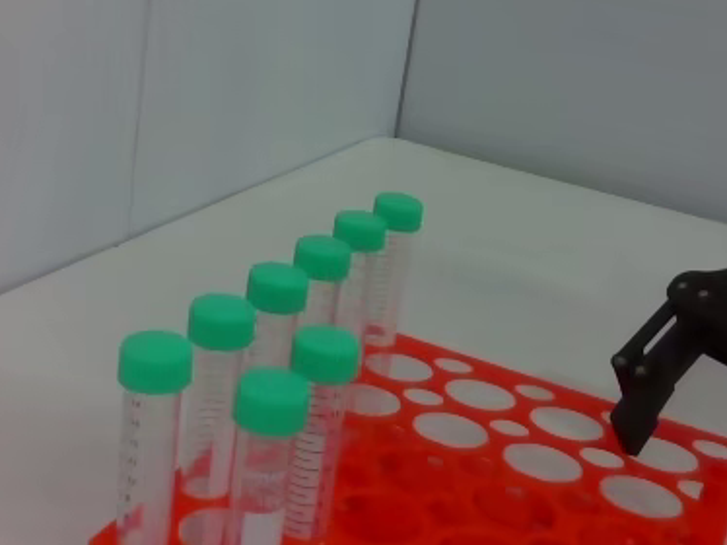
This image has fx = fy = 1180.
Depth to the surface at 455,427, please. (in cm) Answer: around 46.4 cm
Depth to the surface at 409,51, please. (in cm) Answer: around 98.3 cm
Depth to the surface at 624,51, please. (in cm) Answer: around 91.3 cm
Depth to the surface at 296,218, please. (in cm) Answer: around 77.7 cm
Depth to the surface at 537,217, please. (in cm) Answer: around 86.2 cm
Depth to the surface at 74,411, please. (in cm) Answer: around 51.4 cm
